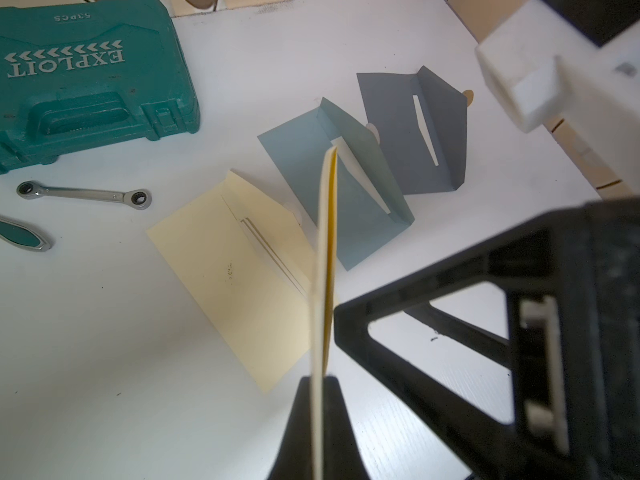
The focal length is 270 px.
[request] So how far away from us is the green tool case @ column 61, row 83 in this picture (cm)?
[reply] 29.8cm.
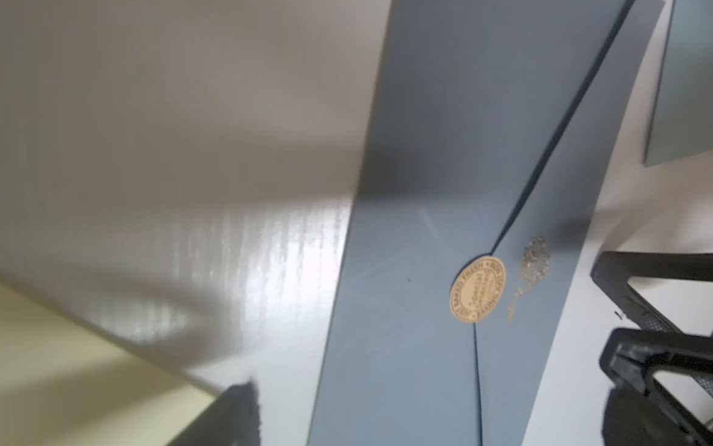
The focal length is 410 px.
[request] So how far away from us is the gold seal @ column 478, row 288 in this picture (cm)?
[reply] 14.2cm.
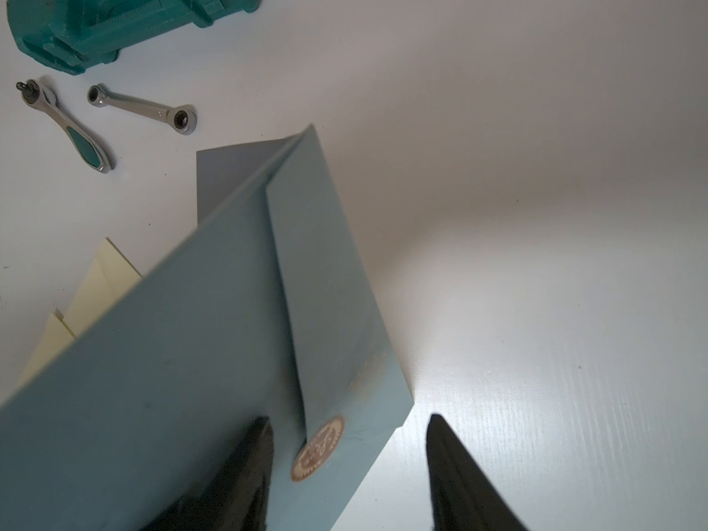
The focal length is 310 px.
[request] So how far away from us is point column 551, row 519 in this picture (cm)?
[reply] 21.3cm.
